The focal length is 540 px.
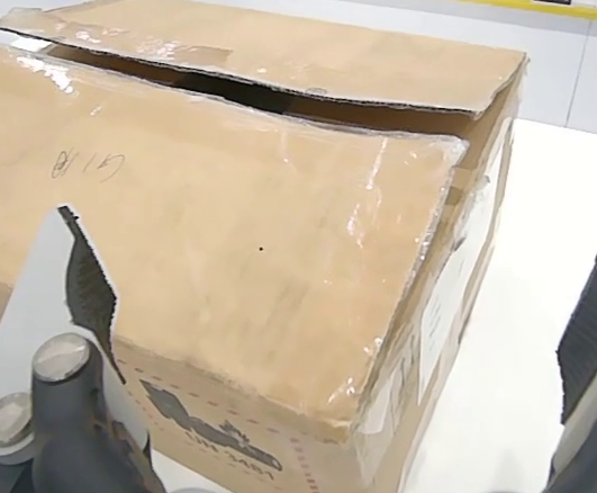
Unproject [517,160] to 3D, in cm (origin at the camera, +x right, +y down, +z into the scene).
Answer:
(19.4, -6.9, 46.9)

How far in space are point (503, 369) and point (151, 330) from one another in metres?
0.233

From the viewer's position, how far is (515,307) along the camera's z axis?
378 millimetres

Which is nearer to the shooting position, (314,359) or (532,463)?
(314,359)

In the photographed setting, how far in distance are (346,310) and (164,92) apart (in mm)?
148

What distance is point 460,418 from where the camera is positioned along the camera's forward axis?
13.35 inches

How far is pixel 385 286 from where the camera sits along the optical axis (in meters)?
0.204

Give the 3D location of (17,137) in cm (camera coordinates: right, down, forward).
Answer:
(-13.8, -5.1, 28.1)

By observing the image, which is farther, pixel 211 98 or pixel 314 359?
pixel 211 98

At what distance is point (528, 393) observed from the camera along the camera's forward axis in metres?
0.340

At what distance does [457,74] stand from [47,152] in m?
0.204

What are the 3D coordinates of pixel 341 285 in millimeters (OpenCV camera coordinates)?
(15, 16, 209)

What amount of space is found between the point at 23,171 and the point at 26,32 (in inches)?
4.63

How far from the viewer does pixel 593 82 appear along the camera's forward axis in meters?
1.539

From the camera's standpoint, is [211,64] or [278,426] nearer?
[278,426]

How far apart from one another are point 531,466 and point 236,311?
0.209 m

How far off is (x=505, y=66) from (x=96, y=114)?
212 mm

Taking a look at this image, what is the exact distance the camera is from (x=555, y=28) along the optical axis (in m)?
1.758

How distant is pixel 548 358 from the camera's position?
351 millimetres

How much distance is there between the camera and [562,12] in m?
1.818

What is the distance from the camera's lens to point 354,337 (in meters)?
0.198
